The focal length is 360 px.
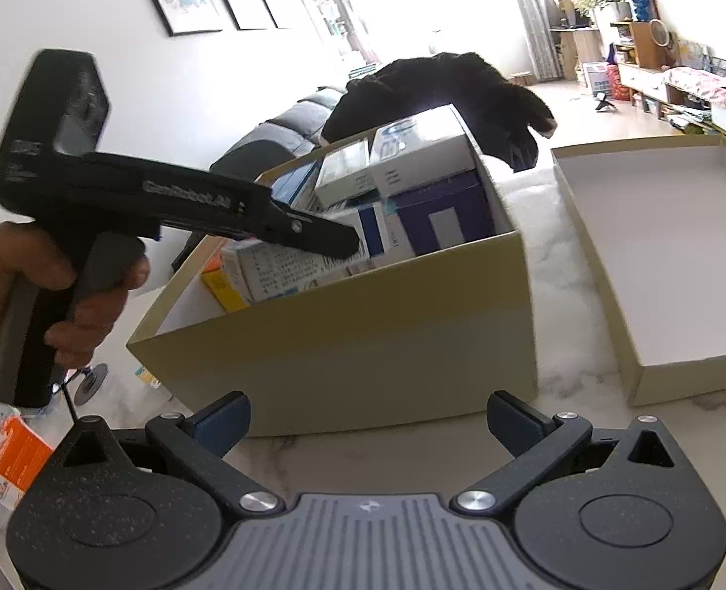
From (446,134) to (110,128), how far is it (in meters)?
1.14

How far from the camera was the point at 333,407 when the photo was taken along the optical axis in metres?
0.22

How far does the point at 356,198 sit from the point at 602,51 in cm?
426.9

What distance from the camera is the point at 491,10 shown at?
321.4 centimetres

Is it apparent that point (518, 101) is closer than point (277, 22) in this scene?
Yes

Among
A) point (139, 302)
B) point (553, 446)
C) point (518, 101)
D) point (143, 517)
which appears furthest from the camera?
point (518, 101)

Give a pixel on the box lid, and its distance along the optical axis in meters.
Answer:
(662, 261), 0.222 meters

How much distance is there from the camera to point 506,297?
0.15 m

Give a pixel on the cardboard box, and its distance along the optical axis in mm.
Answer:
(390,321), 166 mm

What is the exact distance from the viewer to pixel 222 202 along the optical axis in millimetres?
129

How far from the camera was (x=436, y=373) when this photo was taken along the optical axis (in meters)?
0.18

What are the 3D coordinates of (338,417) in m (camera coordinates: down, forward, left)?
(0.076, 0.223, 0.016)

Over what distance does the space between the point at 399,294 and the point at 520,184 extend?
12.99 inches

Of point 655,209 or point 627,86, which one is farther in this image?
point 627,86

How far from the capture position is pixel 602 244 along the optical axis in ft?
0.88

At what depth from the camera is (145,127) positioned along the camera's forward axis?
1032mm

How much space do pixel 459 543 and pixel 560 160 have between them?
1.372ft

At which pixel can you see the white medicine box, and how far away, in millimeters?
[286,266], 171 millimeters

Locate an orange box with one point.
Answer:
(17, 454)

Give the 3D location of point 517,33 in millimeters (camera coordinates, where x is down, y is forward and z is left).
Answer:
(-3155, 3326, -1819)

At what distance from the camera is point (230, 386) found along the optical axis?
0.22 meters
